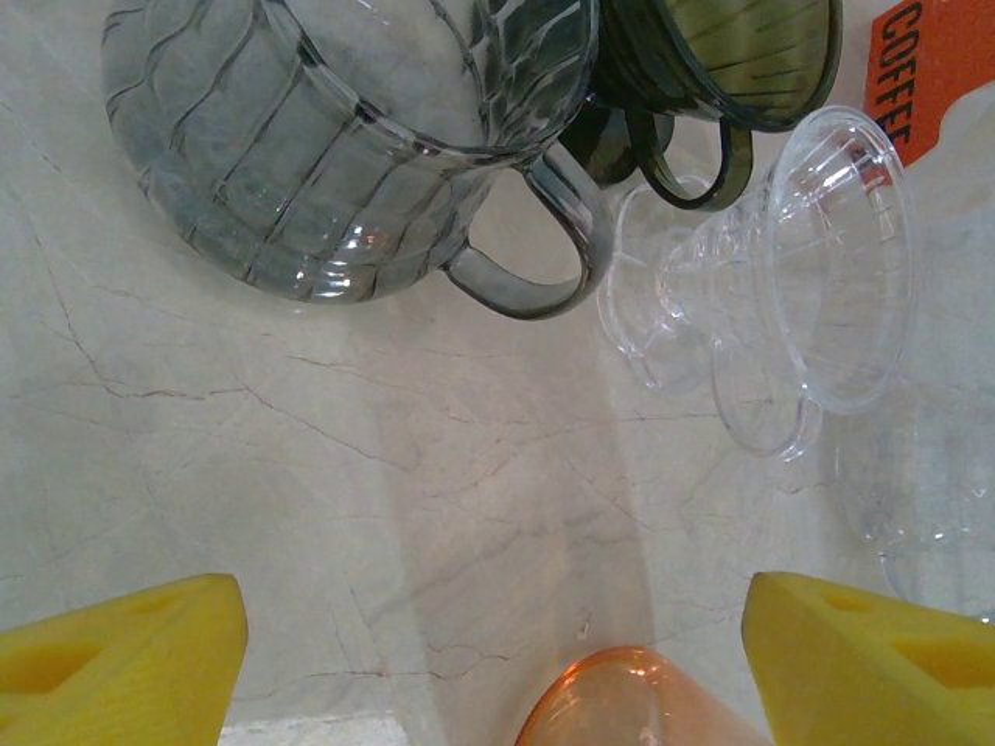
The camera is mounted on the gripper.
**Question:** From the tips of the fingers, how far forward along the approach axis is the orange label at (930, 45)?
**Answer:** 32.7 cm along the approach axis.

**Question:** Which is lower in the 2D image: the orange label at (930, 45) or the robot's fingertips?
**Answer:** In the 2D image, the robot's fingertips appear lower than the orange label at (930, 45).

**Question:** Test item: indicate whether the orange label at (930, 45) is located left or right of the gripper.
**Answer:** Right for the orange label at (930, 45).

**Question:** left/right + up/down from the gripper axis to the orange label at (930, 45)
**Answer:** Go 25.4 cm to the right and 9.0 cm up.

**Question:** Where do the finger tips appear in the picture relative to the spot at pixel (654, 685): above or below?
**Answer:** The finger tips appear above the spot at pixel (654, 685) in the picture.

